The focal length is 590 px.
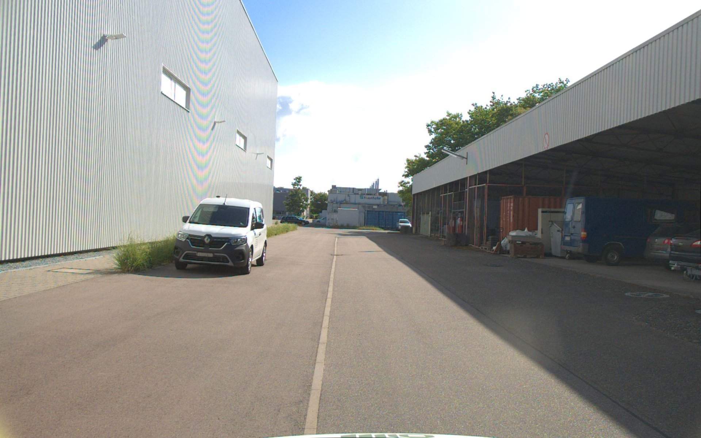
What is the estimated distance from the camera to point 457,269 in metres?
17.5

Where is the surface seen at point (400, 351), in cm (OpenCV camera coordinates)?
(52, 152, 692)

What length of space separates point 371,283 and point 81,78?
30.5ft

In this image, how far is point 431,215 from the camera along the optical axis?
50392 millimetres

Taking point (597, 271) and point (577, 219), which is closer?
point (597, 271)

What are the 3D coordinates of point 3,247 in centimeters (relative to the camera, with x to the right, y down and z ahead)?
(-731, 63, 1220)

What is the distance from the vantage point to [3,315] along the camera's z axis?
758 cm

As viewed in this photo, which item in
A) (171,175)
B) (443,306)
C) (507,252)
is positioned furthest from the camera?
(507,252)

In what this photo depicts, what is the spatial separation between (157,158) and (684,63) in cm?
1738

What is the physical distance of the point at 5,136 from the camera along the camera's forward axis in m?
12.2

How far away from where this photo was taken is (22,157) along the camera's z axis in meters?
12.8

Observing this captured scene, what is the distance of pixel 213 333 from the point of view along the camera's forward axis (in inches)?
294

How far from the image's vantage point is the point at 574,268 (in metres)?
18.2

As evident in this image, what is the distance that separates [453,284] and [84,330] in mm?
8585

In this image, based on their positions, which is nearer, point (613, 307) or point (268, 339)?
point (268, 339)

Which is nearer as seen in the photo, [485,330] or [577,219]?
[485,330]

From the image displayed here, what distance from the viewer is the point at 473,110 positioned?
2770 inches

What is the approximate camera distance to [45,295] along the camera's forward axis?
9383 mm

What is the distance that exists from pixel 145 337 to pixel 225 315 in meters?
1.77

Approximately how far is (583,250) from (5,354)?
18.4 meters

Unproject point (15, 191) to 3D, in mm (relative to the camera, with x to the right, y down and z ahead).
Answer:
(-7204, -487, 12456)

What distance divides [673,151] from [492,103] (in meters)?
45.0

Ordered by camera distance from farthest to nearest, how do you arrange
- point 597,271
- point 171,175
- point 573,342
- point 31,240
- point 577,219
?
point 171,175, point 577,219, point 597,271, point 31,240, point 573,342
